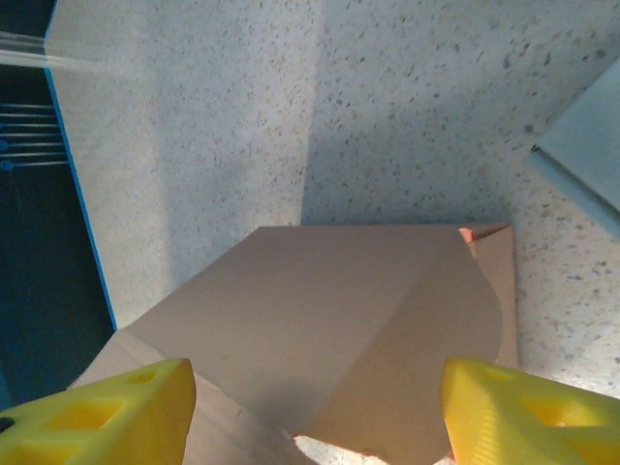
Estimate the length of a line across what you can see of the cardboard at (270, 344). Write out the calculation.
Real size ≈ 20.3 cm
Endpoints: (108, 344), (515, 344)
Apparent size = 515 − 108 = 407 px
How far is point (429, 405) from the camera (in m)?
0.13
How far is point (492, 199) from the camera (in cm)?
18.3
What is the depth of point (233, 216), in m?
0.34
